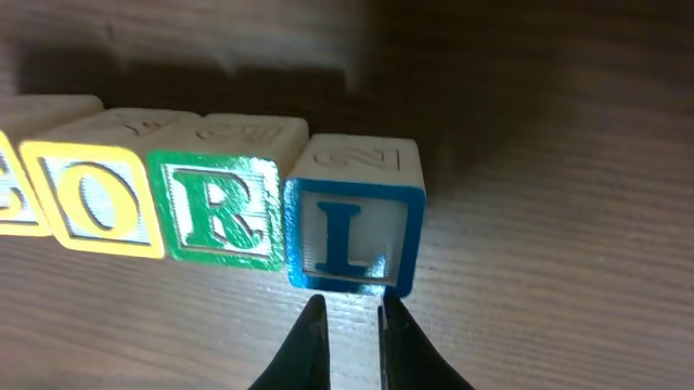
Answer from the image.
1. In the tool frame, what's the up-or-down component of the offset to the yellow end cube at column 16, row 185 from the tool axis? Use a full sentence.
Looking through the wrist camera, the vertical separation between the gripper's forward line and the yellow end cube at column 16, row 185 is 3.8 cm up.
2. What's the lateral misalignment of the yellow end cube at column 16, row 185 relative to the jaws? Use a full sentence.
Relative to the jaws, the side-to-side position of the yellow end cube at column 16, row 185 is 7.8 cm left.
